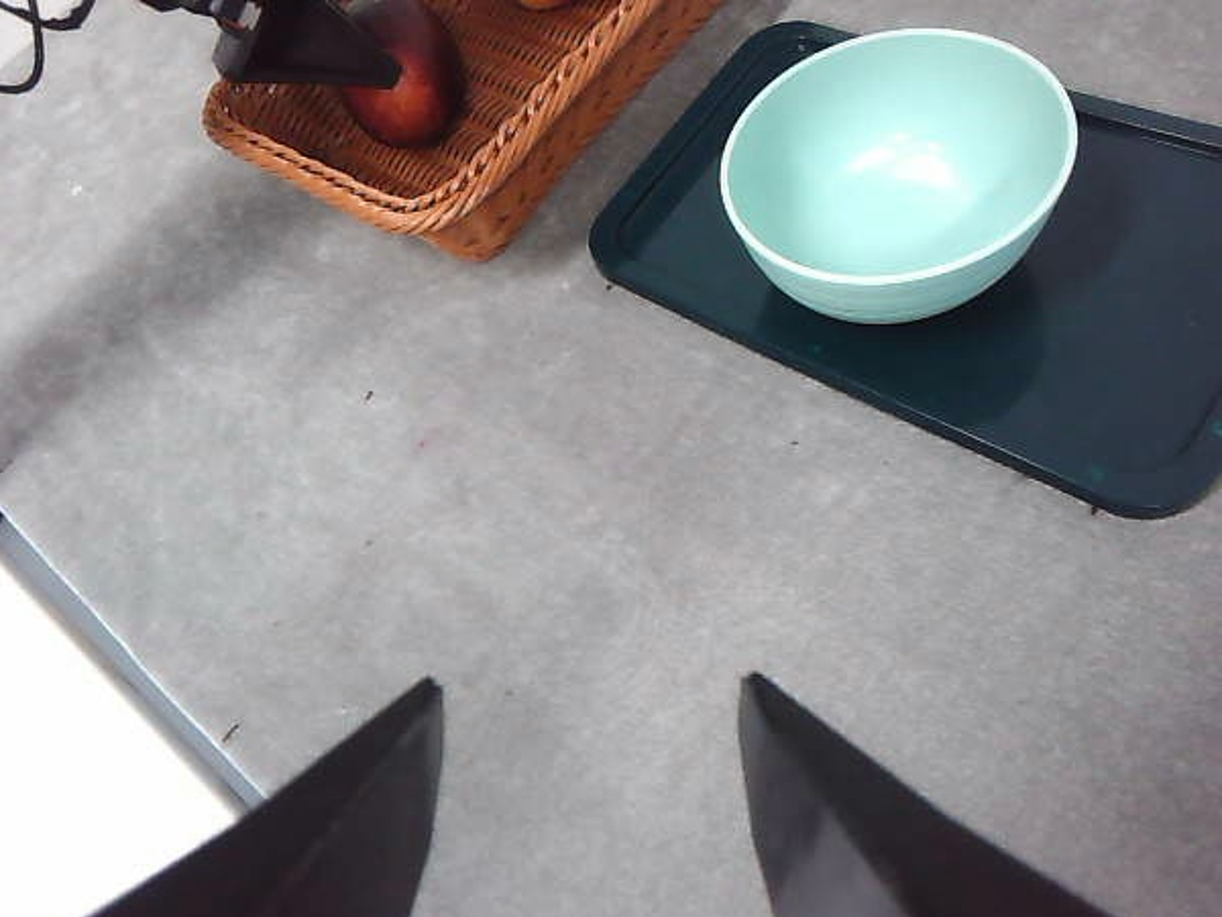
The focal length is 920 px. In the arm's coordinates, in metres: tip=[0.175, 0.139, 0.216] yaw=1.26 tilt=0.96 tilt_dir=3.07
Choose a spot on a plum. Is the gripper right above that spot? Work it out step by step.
Plum: pixel (412, 84)
Spot straight below the gripper: (793, 904)
Gap right in the image ≈ -0.132 m
Gap up in the image ≈ 0.359 m
Image right, in the arm's axes = (cos(yaw), sin(yaw)) = (cos(1.26), sin(1.26)) = (0.306, 0.952)
Image up, in the arm's axes = (-sin(yaw), cos(yaw)) = (-0.952, 0.306)
Move = gap right × image right + gap up × image up = -0.132 × (0.306, 0.952) + 0.359 × (-0.952, 0.306) = (-0.382, -0.016) m
Target = tip + move = (0.175, 0.139) + (-0.382, -0.016) = (-0.207, 0.123) m
Length of the move = √((-0.382)² + (-0.016)²) = 0.382 m
Lined up (within 0.02 m)? 0.382 ≥ 0.02, so no
